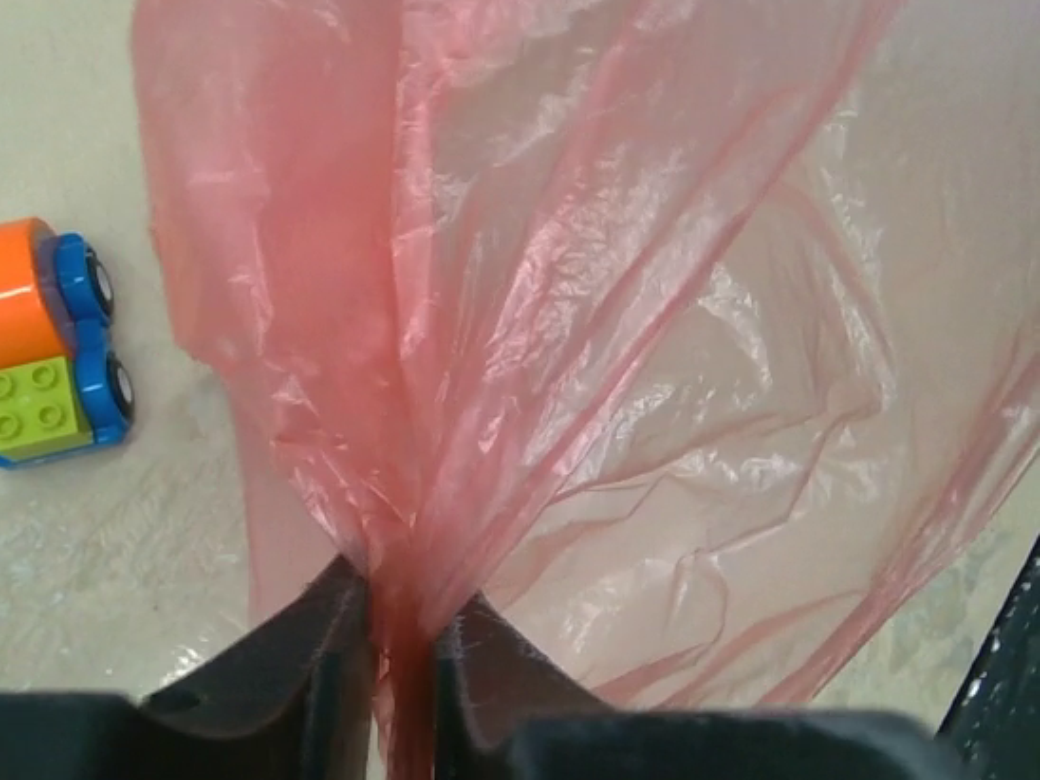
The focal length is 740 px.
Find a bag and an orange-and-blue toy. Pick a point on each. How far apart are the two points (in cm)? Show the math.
Bag: pixel (625, 338), depth: about 30.9 cm
Orange-and-blue toy: pixel (46, 395), depth: about 28.2 cm
Difference across the image: about 23.0 cm
Depth difference = 30.9 - 28.2 = 2.7 cm
Distance = sqrt(difference across the image^2 + depth difference^2) = sqrt(23.0^2 + 2.7^2) = 23.2 cm
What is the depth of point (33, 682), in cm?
29.3
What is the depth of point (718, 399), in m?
0.322
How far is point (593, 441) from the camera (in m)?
0.304
